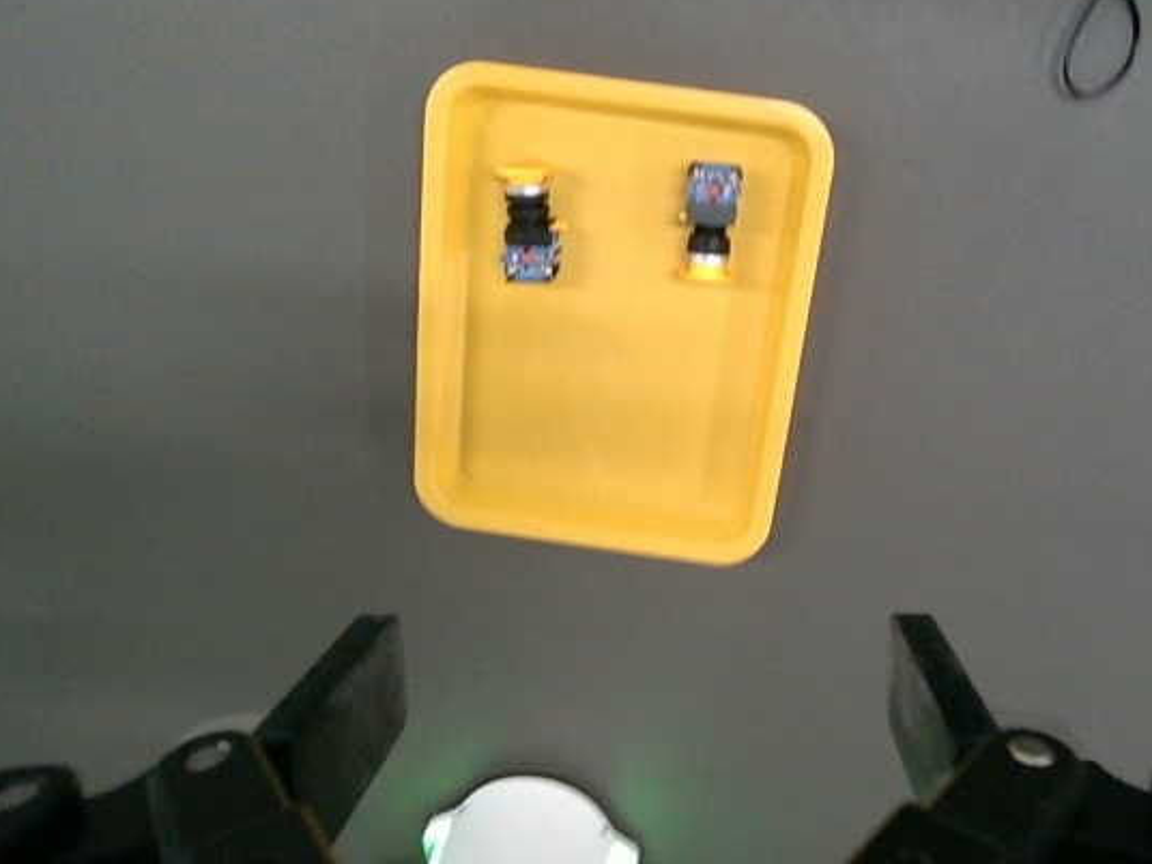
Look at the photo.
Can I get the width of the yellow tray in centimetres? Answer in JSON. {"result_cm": 26.5}
